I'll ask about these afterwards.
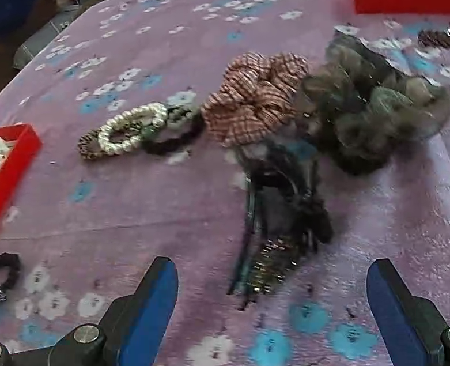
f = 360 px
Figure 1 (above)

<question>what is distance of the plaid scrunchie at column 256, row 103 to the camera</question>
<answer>25 cm.</answer>
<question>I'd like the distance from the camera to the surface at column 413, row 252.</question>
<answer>17 cm.</answer>
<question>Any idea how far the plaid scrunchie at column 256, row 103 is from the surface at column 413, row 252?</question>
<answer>15 cm.</answer>
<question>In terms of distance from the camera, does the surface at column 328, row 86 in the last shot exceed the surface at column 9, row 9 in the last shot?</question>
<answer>No.</answer>
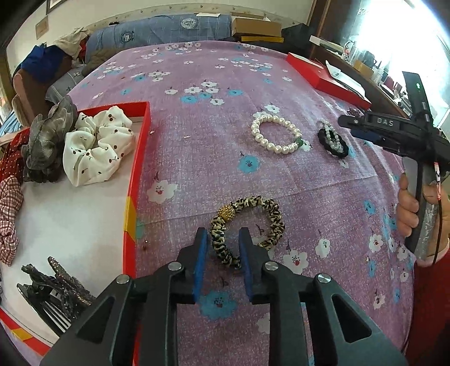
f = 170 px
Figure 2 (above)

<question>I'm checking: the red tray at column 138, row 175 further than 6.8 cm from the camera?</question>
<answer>Yes.</answer>
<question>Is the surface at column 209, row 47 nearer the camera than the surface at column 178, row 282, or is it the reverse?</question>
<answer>The surface at column 178, row 282.</answer>
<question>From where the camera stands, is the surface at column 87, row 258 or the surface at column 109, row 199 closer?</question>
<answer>The surface at column 87, row 258.</answer>
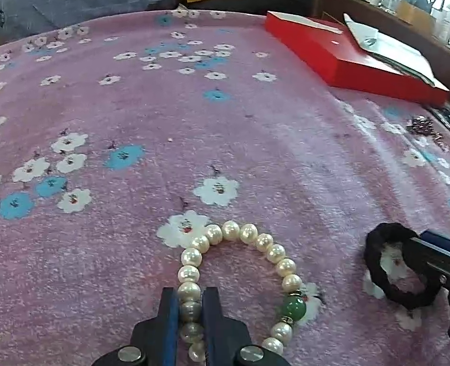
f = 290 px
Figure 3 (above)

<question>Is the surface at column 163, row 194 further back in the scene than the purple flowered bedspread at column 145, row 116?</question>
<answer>No.</answer>
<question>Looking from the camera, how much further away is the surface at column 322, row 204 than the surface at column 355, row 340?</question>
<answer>6 cm.</answer>
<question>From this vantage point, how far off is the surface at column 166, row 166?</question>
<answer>18 cm.</answer>
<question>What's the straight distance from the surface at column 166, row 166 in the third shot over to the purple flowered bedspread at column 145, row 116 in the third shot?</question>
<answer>6 cm.</answer>
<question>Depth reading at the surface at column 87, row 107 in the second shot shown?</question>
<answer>20 cm.</answer>
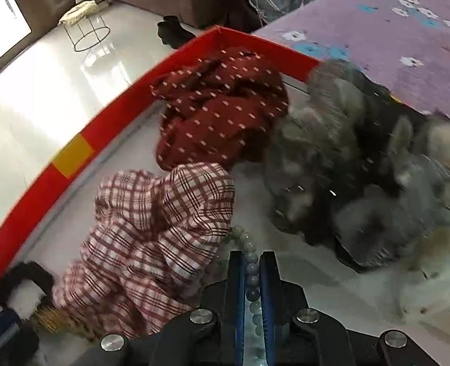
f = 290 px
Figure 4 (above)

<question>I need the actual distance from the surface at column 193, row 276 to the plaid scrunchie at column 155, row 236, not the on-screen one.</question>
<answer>2 cm.</answer>
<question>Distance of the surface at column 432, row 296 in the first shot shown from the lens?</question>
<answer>15 cm.</answer>
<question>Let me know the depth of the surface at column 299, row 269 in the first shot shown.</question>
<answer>18 cm.</answer>
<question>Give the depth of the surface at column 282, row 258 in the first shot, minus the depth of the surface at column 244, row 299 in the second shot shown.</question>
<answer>6 cm.</answer>
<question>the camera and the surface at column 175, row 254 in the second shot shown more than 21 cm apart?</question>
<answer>No.</answer>
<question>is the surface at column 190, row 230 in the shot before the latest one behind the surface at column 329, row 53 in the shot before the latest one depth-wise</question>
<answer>No.</answer>
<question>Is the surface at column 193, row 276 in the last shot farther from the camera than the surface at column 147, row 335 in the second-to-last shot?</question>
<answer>Yes.</answer>
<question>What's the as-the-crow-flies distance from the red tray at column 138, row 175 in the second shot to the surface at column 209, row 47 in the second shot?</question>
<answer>51 cm.</answer>
